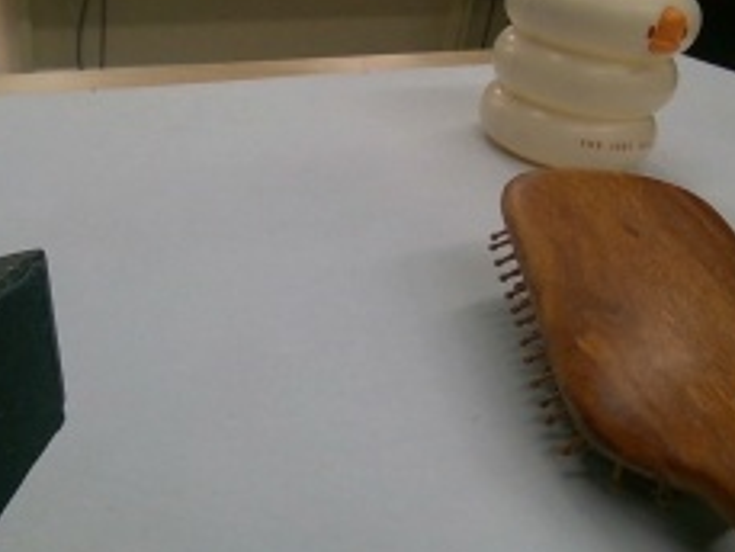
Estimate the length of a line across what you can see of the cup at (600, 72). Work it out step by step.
True size ≈ 9.8 cm
Edge pixels: (496, 49), (675, 89)
Apparent size = √((675 − 496)² + (89 − 49)²) = 183 px
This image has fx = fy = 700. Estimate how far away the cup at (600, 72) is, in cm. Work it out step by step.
Depth = focal length × true size / apparent size = 700 × 9.8 / 183 = 37.5 cm
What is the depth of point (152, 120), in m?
0.39
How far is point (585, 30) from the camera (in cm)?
35.5
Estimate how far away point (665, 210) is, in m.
0.23
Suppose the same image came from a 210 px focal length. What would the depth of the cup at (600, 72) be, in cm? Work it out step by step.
Depth = focal length × true size / apparent size = 210 × 9.8 / 183 = 11.2 cm
